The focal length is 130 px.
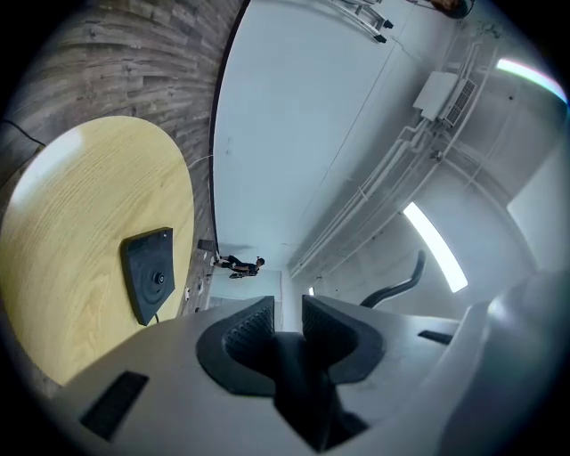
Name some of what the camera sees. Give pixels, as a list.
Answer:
- table (79, 232)
- spout (403, 286)

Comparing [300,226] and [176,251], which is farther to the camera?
[300,226]

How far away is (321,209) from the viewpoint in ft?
10.989

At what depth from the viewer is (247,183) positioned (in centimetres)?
268.5

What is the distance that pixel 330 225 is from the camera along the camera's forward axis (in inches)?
126.60

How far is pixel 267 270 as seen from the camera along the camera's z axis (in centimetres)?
500.0

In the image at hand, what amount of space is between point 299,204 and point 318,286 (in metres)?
3.187

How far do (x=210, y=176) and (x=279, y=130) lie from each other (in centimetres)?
164.5

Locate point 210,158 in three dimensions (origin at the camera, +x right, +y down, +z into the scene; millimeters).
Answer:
(-1466, -1352, 2226)

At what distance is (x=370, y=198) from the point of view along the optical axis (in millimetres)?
2833

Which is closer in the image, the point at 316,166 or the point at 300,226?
the point at 316,166

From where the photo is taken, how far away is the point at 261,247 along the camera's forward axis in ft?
14.058

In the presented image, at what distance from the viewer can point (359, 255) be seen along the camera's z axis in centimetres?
349.9

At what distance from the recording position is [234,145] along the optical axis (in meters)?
2.125

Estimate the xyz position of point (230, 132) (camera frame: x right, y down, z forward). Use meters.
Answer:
(-0.980, -1.688, 1.947)

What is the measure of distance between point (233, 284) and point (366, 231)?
4.445m

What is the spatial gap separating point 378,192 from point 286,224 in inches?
96.08

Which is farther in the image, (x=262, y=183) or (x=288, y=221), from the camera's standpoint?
(x=288, y=221)
